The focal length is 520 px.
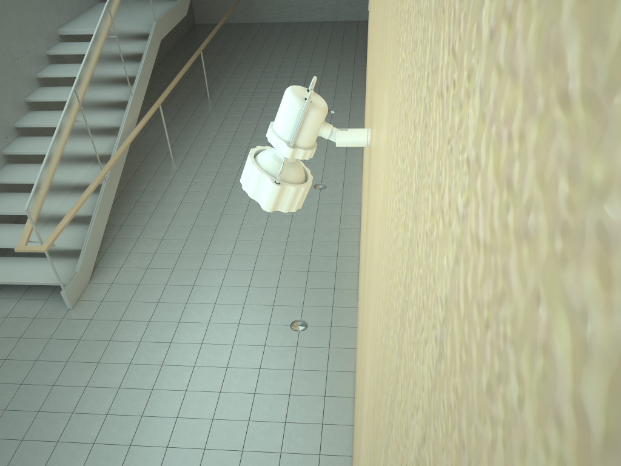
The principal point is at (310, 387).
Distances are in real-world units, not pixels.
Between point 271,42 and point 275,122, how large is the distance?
14.3m

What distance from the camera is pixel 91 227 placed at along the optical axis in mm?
6045

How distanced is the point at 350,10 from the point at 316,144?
52.3 feet

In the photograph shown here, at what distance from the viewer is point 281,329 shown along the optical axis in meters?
5.33

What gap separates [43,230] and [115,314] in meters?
1.05

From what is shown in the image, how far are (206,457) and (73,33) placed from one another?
747 cm

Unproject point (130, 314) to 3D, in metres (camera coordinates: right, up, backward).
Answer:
(-1.96, 0.79, -5.58)

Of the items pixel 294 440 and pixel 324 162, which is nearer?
pixel 294 440

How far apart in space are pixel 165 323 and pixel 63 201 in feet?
5.55

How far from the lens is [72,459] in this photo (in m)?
4.30

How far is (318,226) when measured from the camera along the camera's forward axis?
6682 millimetres

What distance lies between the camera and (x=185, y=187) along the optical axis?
24.8 feet

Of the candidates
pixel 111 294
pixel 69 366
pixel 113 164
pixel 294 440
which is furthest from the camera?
pixel 113 164

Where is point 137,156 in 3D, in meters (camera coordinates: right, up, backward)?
(-2.80, 3.75, -8.37)

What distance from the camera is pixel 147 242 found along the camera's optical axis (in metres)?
6.57

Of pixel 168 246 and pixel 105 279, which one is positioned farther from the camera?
pixel 168 246

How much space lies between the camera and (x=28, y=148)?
22.1ft

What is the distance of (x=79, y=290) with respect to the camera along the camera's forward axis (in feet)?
19.1

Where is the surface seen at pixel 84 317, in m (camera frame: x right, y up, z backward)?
(-2.45, 0.76, -5.58)

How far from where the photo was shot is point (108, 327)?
214 inches

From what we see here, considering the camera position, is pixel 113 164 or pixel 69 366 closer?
pixel 69 366

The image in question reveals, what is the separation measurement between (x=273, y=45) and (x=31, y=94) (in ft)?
23.9

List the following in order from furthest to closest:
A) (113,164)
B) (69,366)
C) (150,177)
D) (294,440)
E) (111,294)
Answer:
(150,177) → (113,164) → (111,294) → (69,366) → (294,440)
